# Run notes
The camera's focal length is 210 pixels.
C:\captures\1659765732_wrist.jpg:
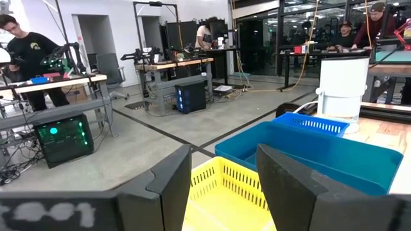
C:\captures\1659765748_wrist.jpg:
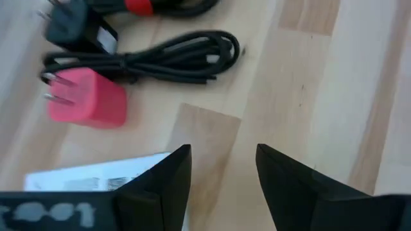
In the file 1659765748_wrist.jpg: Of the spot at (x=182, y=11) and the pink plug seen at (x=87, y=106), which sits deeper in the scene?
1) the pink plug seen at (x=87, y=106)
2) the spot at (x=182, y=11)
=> 2
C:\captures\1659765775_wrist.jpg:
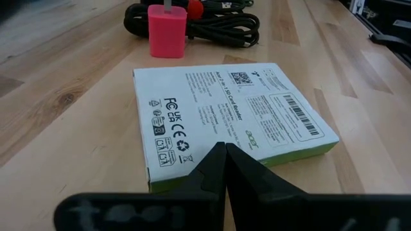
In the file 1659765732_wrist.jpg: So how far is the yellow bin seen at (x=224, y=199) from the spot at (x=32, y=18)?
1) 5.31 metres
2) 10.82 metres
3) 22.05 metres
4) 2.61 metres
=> 1
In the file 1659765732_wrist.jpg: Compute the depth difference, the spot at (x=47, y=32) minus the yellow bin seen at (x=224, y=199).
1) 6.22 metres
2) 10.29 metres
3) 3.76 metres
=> 3
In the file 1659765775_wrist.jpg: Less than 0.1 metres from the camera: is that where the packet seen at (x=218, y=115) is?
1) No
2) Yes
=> 1
